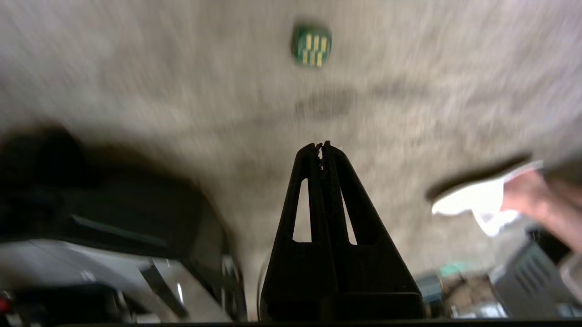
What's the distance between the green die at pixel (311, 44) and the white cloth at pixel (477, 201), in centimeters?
The distance of the green die at pixel (311, 44) from the white cloth at pixel (477, 201) is about 57.1 cm.
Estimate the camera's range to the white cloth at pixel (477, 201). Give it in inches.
The camera is separated from the white cloth at pixel (477, 201) by 27.5 in.
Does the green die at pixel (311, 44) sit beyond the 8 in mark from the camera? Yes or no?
yes
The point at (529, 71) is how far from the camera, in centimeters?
The distance between the lens and the point at (529, 71) is 53.5 cm.
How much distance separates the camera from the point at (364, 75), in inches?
The point at (364, 75) sits 19.3 in from the camera.
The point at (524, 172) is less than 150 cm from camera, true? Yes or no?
yes
